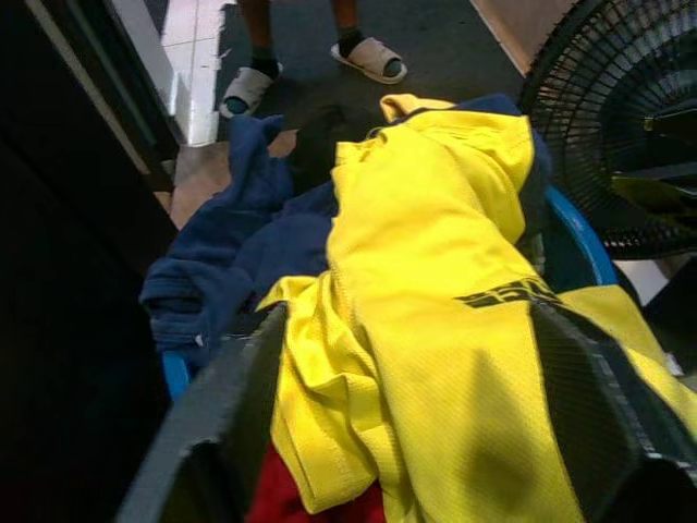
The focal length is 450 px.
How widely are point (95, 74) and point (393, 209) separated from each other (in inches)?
32.42

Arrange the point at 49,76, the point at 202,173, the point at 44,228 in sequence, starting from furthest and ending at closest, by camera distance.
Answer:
the point at 202,173
the point at 49,76
the point at 44,228

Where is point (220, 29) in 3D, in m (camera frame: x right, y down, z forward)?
(-0.400, -0.708, 1.348)

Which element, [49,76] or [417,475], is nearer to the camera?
[417,475]

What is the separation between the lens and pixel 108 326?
0.861 feet

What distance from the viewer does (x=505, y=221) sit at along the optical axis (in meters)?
0.33

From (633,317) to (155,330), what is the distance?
0.886 feet

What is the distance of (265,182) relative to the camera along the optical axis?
32.2 centimetres

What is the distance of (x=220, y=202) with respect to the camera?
304 mm

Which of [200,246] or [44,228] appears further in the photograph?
[200,246]

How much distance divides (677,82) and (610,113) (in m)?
0.06

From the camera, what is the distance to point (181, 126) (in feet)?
3.48

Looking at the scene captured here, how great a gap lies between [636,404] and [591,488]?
0.064 ft

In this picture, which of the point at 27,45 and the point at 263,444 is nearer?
the point at 263,444

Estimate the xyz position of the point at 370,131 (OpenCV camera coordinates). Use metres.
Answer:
(0.015, -0.103, 0.351)

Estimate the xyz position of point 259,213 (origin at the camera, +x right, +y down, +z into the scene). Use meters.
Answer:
(-0.064, -0.034, 0.312)

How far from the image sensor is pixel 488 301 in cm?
18.4

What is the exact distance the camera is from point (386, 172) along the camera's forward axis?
10.37 inches

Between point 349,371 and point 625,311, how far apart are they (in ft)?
0.49

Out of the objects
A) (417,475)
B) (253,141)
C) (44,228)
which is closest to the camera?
(417,475)

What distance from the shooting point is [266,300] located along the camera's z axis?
262 mm

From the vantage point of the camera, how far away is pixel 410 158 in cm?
26.3
